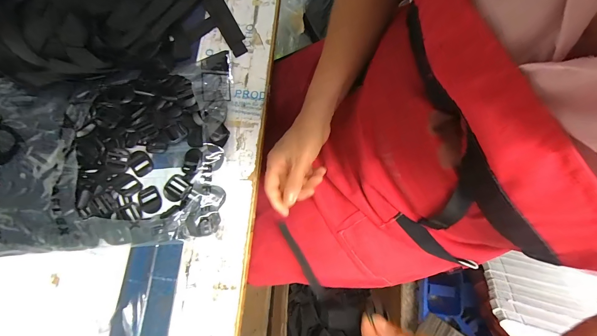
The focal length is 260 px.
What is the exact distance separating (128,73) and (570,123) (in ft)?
1.585

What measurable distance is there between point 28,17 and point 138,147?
0.202m

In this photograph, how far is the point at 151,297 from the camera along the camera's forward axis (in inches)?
14.47

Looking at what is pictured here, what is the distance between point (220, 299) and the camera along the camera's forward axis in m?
0.367

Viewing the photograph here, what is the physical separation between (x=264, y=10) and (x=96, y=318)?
52.9 centimetres

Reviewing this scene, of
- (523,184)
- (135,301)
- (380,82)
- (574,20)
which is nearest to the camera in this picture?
(574,20)

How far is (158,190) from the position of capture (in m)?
0.393

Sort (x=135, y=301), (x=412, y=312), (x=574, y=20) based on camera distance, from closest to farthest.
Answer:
(x=574, y=20), (x=135, y=301), (x=412, y=312)

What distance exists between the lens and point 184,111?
402mm

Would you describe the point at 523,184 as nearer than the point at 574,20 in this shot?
No

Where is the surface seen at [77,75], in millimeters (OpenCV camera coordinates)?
(-304, -128, 363)

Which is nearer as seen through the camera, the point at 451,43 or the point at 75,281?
the point at 451,43

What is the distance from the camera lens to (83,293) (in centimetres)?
37.2

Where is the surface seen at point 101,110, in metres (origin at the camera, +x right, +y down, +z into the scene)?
(-0.289, -0.084, 0.387)

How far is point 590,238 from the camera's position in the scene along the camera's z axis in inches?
7.02

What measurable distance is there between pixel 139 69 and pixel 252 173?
0.227 m

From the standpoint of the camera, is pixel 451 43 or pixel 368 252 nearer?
pixel 451 43

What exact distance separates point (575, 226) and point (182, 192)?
1.370ft

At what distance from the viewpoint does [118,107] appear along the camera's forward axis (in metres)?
0.391

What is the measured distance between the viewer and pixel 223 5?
1.485 feet

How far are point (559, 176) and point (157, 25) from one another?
513mm

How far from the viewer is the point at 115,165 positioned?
0.389 m

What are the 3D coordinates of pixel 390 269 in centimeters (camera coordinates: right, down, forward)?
(14.4, 15.9, 41.3)
